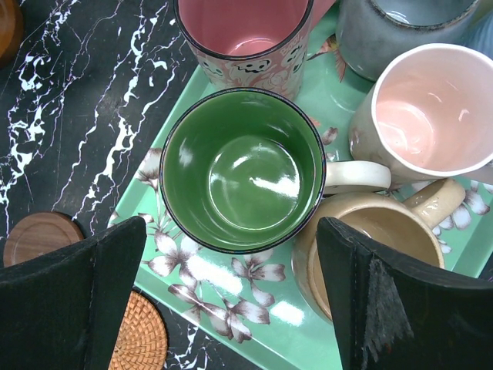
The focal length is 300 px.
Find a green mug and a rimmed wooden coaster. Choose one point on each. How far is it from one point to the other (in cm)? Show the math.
Green mug: at (245, 175), depth ≈ 28.1 cm
Rimmed wooden coaster: at (41, 233), depth ≈ 31.0 cm
Offset in the image plane ≈ 21.8 cm
Depth offset = 31.0 - 28.1 = 2.9 cm
Straight-line distance = √(offset in the image plane² + depth offset²) = √(21.8² + 2.9²) = 22.0 cm
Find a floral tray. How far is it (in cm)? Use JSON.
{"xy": [245, 300], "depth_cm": 28.5}
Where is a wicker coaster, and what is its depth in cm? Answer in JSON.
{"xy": [141, 347], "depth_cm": 29.1}
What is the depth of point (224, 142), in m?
0.268
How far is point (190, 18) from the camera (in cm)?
19.4
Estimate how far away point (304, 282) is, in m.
0.202
